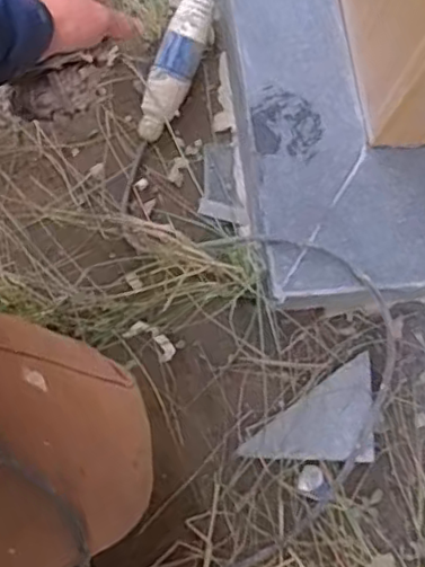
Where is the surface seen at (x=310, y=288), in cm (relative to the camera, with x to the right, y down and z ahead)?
(9.3, 0.3, 66.6)

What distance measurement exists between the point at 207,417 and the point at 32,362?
0.28 m

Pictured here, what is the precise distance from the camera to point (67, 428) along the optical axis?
19.91 inches

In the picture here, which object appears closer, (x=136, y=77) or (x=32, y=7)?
(x=32, y=7)

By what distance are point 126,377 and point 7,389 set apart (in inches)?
4.62

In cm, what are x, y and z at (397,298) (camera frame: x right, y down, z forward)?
(20.4, 1.4, 77.9)

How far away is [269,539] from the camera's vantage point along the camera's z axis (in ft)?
2.35

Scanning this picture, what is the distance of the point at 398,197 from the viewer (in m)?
0.70

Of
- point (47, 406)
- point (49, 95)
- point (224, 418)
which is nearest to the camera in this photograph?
point (47, 406)

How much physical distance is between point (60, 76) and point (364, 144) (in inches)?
12.39

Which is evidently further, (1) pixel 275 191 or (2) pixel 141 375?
(2) pixel 141 375

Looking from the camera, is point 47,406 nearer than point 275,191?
Yes

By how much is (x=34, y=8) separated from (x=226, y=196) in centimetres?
32.0

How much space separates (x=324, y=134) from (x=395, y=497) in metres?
0.38

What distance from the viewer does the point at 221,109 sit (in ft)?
2.66

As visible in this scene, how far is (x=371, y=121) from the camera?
26.80 inches

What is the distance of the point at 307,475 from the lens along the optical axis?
727 millimetres

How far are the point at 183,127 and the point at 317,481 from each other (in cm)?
41.9

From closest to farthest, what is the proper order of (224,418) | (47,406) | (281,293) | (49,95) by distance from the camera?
(47,406)
(49,95)
(281,293)
(224,418)

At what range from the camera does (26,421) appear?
48.7cm

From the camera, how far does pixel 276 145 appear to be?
0.69 metres

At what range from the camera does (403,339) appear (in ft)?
2.55

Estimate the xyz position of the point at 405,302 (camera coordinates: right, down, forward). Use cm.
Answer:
(21.2, 1.9, 77.7)
